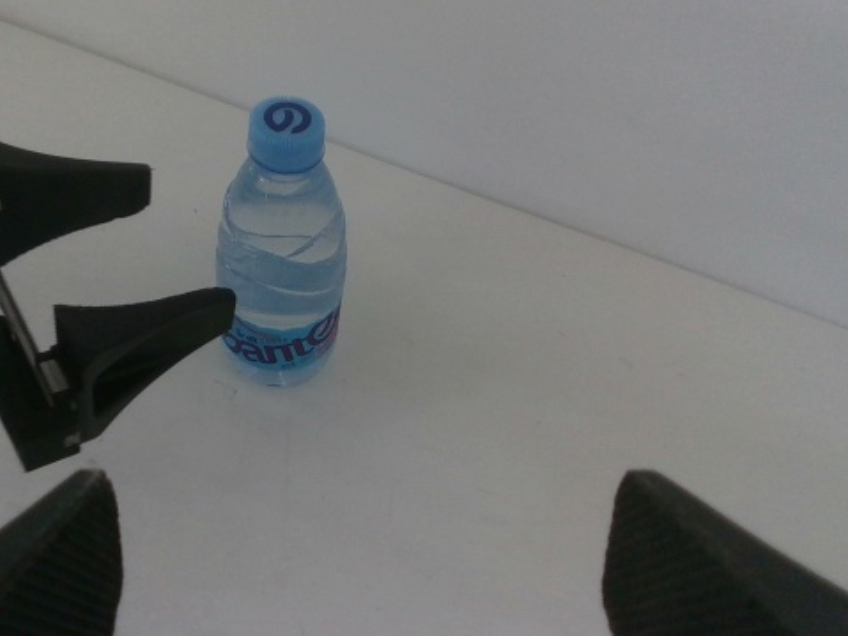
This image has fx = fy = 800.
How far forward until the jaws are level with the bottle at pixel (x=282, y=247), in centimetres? Approximately 25.1 cm
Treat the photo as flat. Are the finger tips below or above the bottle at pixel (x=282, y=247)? Below
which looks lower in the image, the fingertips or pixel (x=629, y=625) Pixel (x=629, y=625)
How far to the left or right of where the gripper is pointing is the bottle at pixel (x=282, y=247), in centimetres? 2.3 cm to the left
